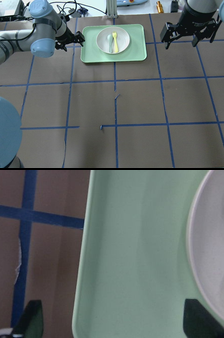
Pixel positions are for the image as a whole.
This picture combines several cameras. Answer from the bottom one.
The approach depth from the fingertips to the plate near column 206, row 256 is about 9 cm.
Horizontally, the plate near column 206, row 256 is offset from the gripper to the right.
